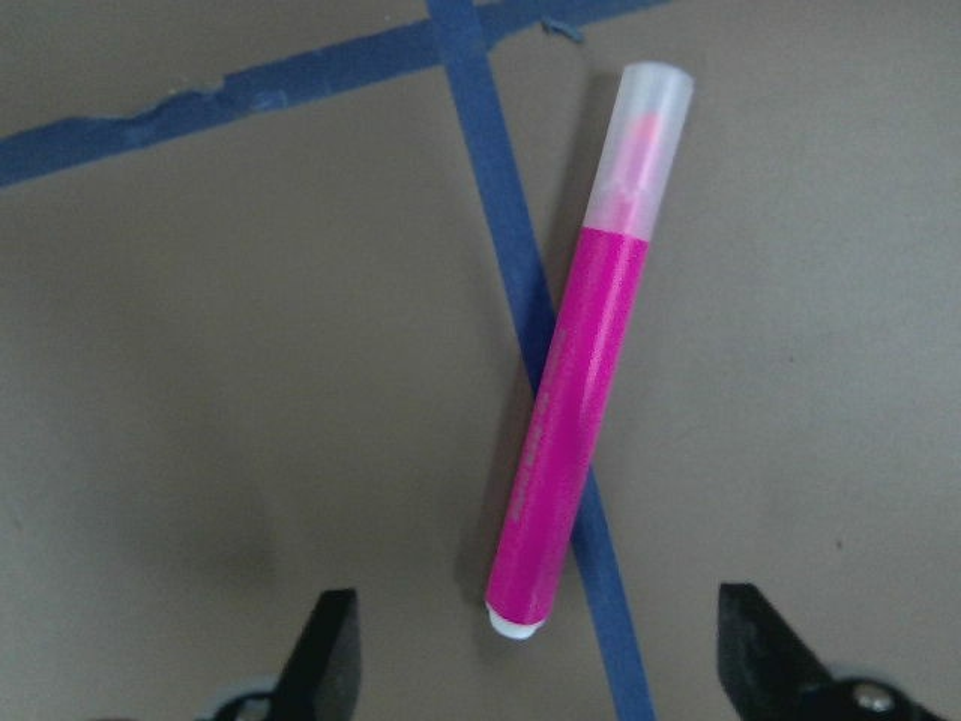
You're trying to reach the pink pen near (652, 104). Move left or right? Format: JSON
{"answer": "right"}
